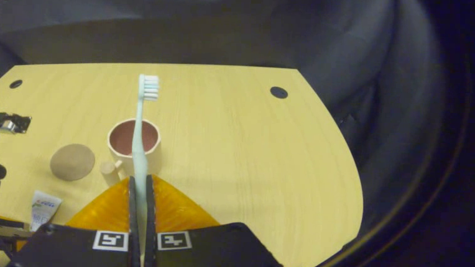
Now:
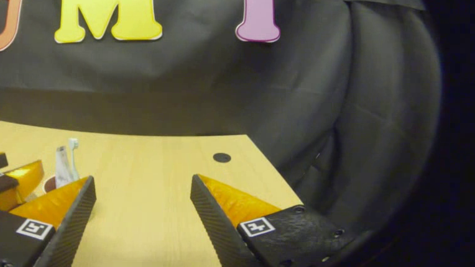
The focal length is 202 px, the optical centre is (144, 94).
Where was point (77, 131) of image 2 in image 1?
[121, 63]
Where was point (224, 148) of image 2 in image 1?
[279, 82]
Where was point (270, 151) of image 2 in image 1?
[320, 91]
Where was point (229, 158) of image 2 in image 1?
[285, 93]
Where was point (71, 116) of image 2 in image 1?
[114, 48]
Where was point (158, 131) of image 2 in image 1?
[211, 62]
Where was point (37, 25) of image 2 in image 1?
out of view
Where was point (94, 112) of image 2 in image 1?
[141, 41]
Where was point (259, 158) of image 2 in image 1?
[312, 99]
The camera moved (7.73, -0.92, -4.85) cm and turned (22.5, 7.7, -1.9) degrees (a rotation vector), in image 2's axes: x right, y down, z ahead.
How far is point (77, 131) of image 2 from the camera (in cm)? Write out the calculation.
Match in image 1: (121, 63)
Lens distortion: too large to triangulate
Depth by eye ≈ 66.5 cm
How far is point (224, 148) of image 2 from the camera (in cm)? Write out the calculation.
Match in image 1: (279, 82)
Lens distortion: too large to triangulate
Depth by eye ≈ 54.6 cm
